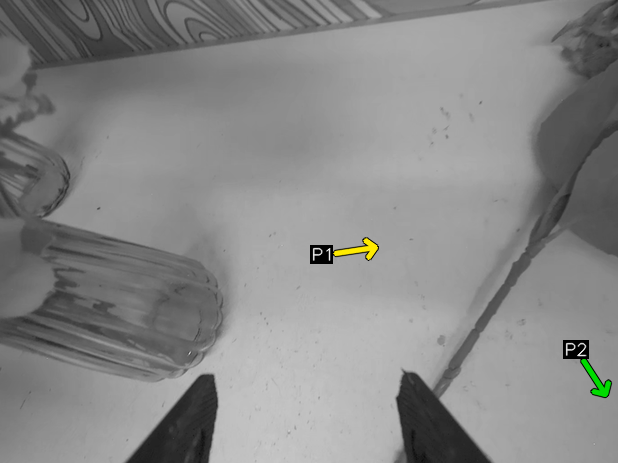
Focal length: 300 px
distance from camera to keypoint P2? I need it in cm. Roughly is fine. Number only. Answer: 22
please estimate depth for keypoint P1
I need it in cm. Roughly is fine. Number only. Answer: 30
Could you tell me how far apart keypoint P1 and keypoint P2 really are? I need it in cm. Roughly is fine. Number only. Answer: 19
